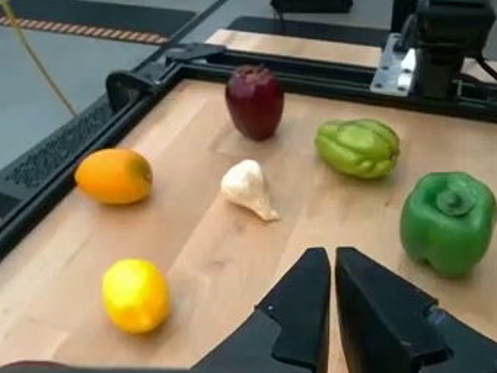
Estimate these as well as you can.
Question: Trimming a strip off just one side edge, which side, right or left, would you crop to cut out the garlic but keep the pepper seen at (451, 209)?
Answer: Left

Question: Spin the picture half a turn in its own plane. Which side of the pepper seen at (451, 209) is the yellow lemon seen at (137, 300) on then, left or right?
Answer: Right

Question: Horizontally in the camera view, the space between the garlic and the yellow lemon lies on which side of the garlic, left or right?
Answer: Left

